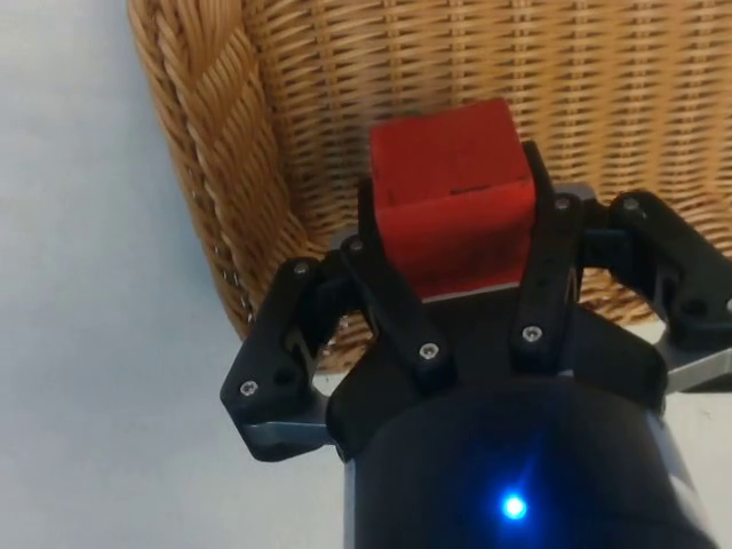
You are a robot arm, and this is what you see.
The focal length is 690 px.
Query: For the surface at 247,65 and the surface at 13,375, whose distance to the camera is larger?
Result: the surface at 13,375
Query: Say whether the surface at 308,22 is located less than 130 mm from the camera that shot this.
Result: no
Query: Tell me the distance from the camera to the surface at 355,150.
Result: 302 mm
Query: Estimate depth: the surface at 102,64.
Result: 278 mm
